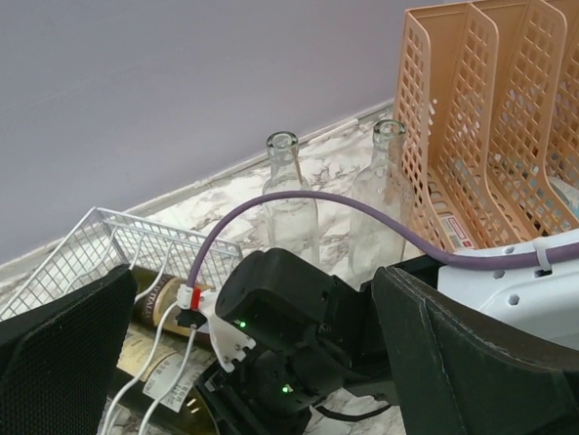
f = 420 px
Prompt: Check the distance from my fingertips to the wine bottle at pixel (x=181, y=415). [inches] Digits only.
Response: 13.3

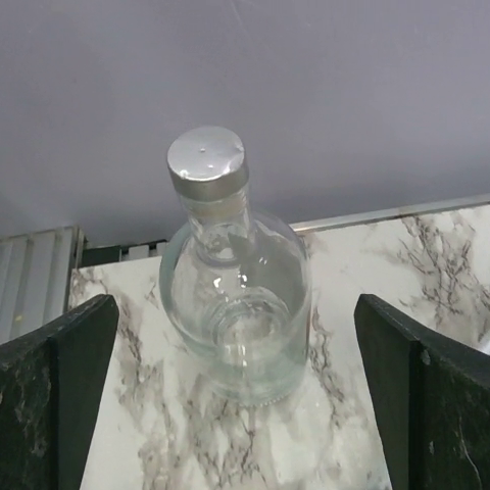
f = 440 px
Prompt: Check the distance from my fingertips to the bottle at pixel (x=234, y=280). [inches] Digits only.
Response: 3.7

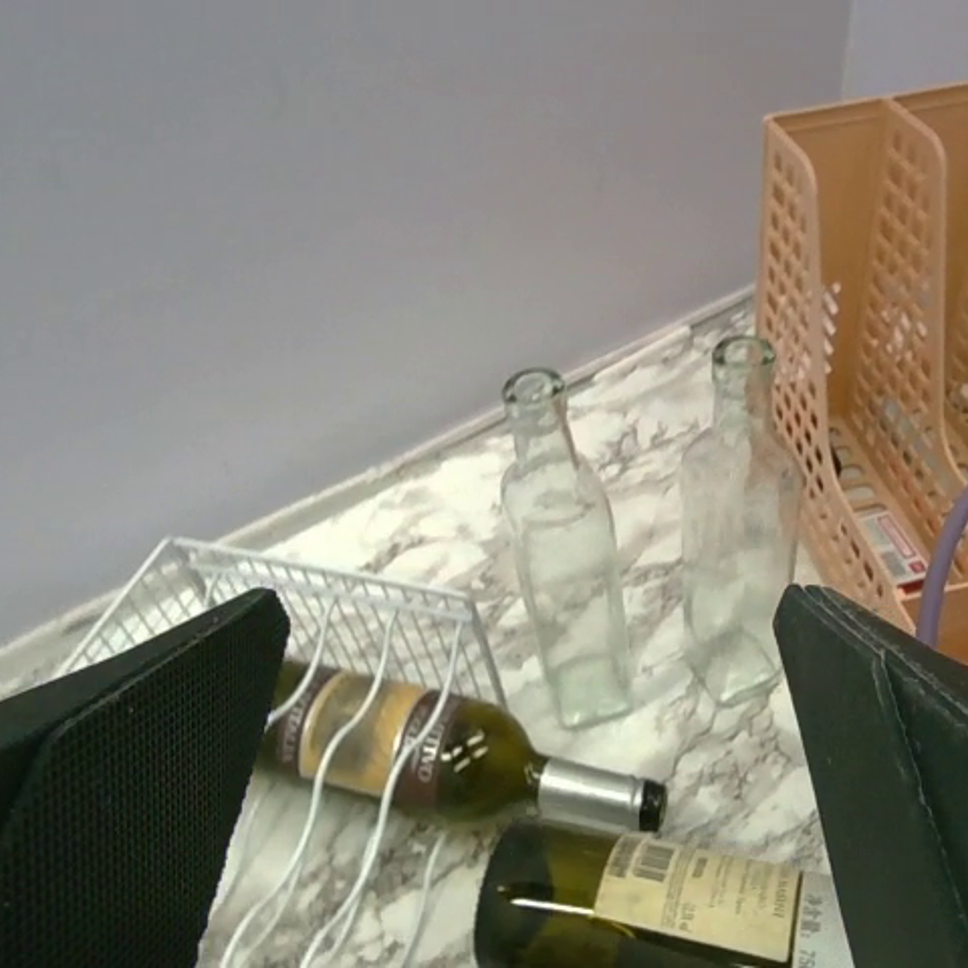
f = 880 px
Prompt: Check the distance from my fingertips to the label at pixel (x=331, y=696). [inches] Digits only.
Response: 15.6

